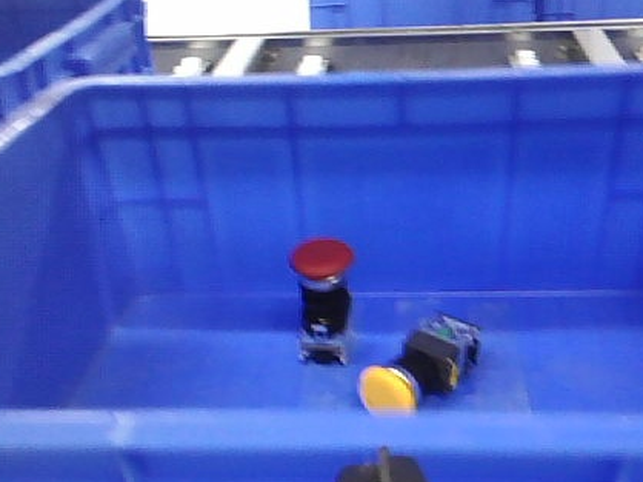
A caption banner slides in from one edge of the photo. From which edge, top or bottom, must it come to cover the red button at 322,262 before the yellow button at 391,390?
Top

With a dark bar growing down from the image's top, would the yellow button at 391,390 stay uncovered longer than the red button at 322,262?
Yes

